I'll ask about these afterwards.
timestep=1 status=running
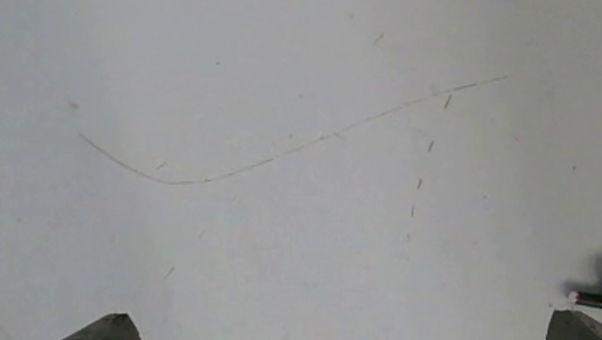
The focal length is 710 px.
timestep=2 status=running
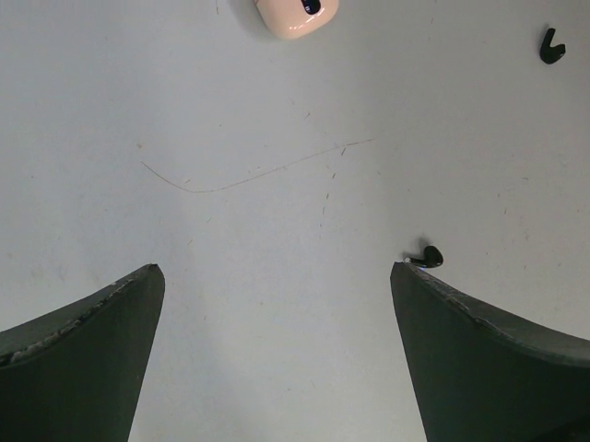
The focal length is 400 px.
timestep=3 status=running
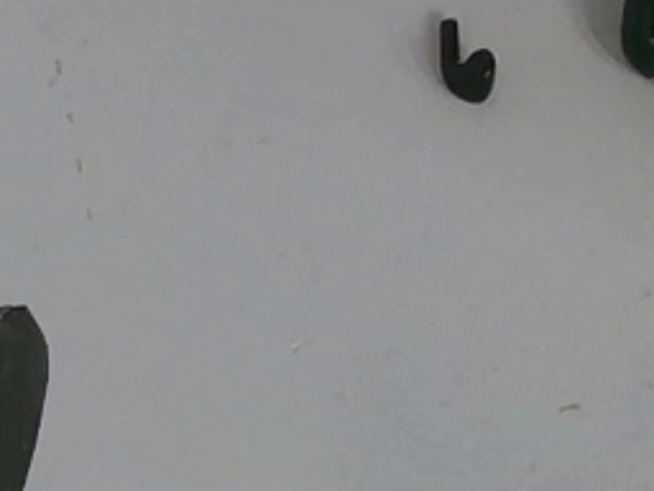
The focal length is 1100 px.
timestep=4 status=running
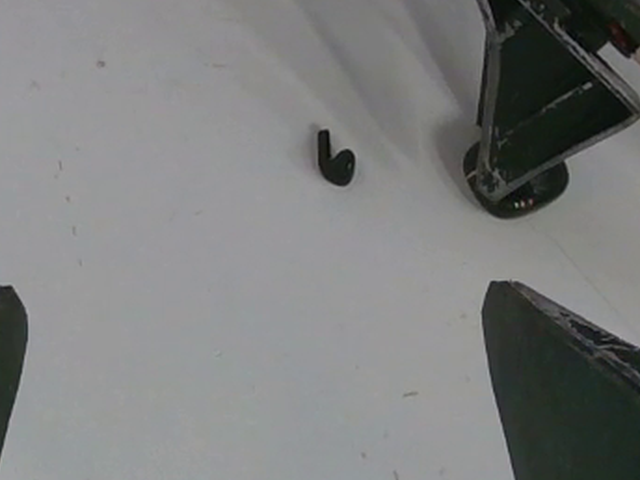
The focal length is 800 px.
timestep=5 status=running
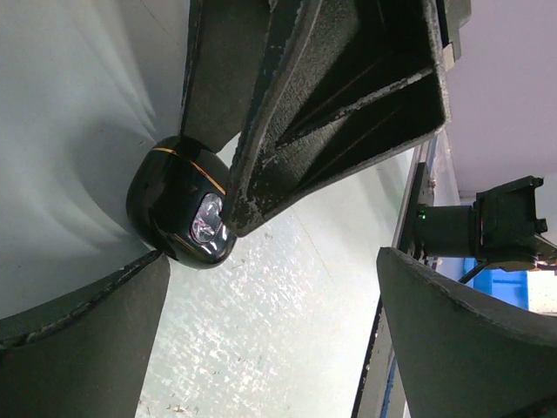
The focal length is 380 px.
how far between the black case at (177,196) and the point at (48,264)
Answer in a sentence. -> Measured point to point, the black case at (177,196) and the point at (48,264) are 4.7 centimeters apart.
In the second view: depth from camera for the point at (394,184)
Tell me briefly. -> The depth of the point at (394,184) is 31.3 centimeters.
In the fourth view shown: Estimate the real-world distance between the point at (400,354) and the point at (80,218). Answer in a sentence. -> Between the point at (400,354) and the point at (80,218), the distance is 15.8 centimeters.
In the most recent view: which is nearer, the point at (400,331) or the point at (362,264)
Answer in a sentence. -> Looking at the point at (400,331) and the point at (362,264), the camera sits closer to the point at (400,331).
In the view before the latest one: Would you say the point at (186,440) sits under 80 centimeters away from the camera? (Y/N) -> Y
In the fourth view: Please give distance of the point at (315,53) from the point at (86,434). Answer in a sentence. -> The distance from the point at (315,53) to the point at (86,434) is 22.1 centimeters.
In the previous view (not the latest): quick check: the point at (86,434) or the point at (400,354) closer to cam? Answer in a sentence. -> Of the point at (86,434) and the point at (400,354), the one in front from the camera's view is the point at (86,434).
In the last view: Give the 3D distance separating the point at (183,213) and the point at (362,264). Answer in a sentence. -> The Euclidean distance from the point at (183,213) to the point at (362,264) measures 23.6 centimeters.
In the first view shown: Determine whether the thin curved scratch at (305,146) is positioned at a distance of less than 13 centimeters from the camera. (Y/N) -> N
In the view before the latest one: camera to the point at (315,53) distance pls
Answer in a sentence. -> The point at (315,53) lies at roughly 41.7 centimeters from the camera.
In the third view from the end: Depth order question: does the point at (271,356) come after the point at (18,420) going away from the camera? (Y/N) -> Y
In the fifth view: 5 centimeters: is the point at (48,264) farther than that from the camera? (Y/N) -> Y
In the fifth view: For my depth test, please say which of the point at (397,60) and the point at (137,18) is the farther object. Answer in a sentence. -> From the camera's viewpoint, the farther of the point at (397,60) and the point at (137,18) is the point at (137,18).
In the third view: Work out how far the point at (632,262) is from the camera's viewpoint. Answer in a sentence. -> The photo places the point at (632,262) at a depth of 36.7 centimeters.
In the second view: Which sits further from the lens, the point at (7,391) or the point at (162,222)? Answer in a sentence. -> For the point at (162,222) versus the point at (7,391), the deeper object is the point at (162,222).
